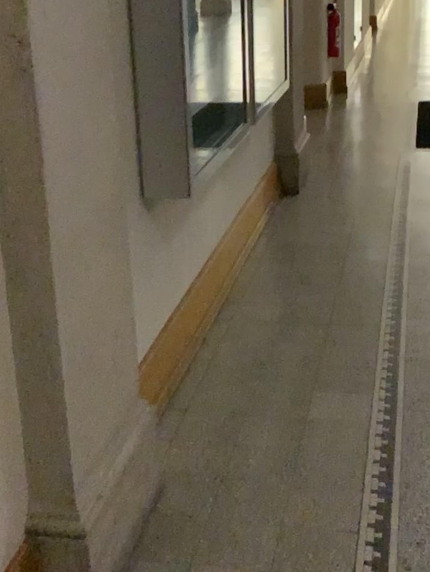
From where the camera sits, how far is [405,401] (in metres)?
3.21

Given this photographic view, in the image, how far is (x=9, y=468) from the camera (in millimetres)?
2136

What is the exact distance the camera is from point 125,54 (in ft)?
8.88

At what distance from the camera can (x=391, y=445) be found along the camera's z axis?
2939 millimetres

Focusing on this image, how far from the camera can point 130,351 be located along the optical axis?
2806mm

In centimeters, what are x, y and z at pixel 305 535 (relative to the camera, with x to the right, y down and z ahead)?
(24, 65, 253)

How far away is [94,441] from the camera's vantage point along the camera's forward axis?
2.32 metres

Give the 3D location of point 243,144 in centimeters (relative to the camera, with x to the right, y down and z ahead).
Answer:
(13, -66, 445)

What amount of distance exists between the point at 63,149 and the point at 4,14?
341mm

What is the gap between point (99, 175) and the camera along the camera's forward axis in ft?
7.43

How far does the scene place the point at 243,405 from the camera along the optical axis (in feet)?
10.6

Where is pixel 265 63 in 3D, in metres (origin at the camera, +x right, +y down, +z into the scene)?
(0.25, -1.12, 4.78)

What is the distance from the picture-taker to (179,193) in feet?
10.4
